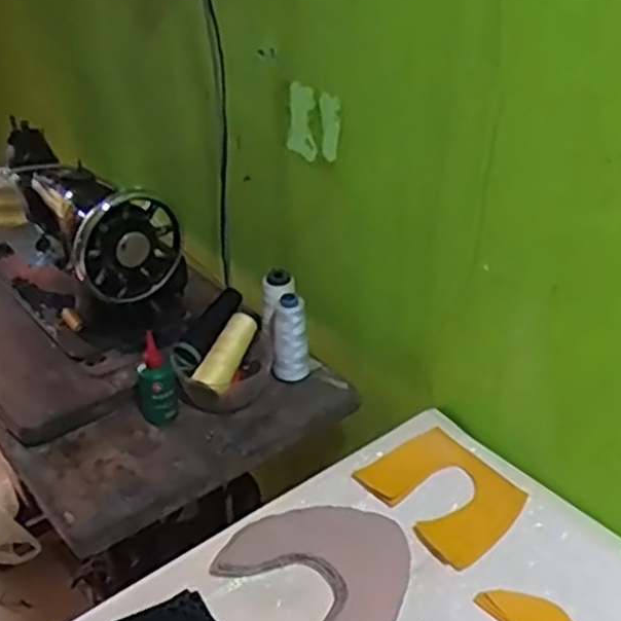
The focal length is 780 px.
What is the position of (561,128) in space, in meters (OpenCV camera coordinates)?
(0.203, -0.147, 0.667)

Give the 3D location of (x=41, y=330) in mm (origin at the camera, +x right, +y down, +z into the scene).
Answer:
(-362, 27, 1033)

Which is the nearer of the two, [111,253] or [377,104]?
[377,104]

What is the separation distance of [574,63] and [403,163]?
0.221m

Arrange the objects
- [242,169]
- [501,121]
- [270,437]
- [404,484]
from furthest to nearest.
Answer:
[242,169]
[270,437]
[404,484]
[501,121]

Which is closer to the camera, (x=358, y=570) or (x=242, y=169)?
(x=358, y=570)

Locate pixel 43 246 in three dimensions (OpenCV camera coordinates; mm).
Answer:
(-412, -99, 1196)

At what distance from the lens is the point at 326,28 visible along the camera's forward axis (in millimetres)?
843

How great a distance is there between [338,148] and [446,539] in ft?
1.459

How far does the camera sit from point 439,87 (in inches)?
29.31

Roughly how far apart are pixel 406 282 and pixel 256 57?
0.316 meters

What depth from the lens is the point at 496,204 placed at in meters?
0.748

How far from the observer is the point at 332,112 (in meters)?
0.886

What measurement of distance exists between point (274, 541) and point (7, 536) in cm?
102.2

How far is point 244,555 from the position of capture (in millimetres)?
729

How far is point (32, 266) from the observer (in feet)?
3.913

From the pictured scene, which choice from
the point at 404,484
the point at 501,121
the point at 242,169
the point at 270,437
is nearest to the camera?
the point at 501,121

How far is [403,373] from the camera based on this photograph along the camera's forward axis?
940 millimetres

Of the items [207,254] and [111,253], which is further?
[207,254]

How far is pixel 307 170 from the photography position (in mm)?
999

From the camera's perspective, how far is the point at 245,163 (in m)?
1.062

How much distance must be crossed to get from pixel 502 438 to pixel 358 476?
0.160m

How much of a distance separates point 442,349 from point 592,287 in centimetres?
21.1
